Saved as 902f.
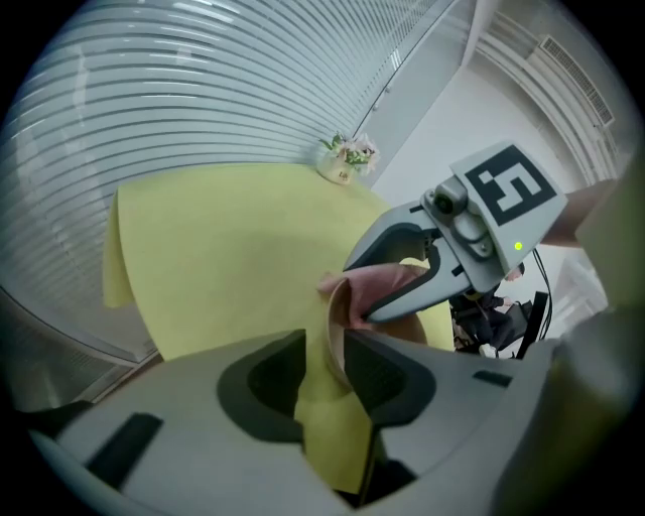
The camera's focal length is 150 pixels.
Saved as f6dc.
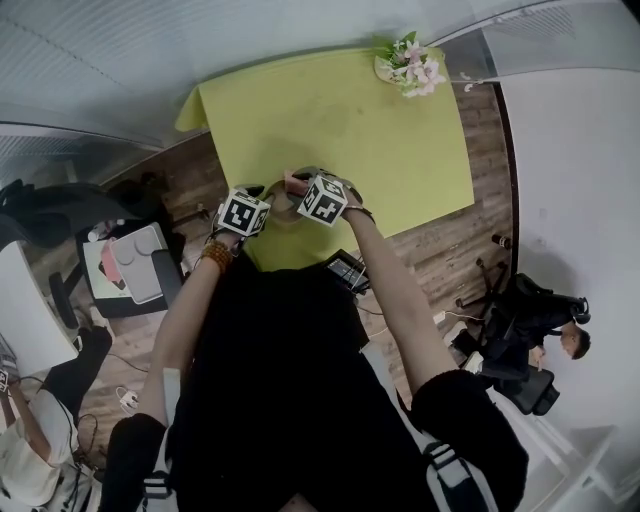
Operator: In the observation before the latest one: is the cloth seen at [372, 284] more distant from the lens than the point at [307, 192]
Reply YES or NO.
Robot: NO
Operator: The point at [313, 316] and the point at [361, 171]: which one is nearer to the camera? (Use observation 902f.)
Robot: the point at [313, 316]
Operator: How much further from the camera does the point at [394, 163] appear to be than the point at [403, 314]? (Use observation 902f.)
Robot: ~1.222 m
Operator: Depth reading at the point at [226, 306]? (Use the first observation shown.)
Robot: ~0.120 m
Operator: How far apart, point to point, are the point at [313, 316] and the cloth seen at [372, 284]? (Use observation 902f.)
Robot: ~0.070 m
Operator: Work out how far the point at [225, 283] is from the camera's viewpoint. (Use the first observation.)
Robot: ~0.133 m
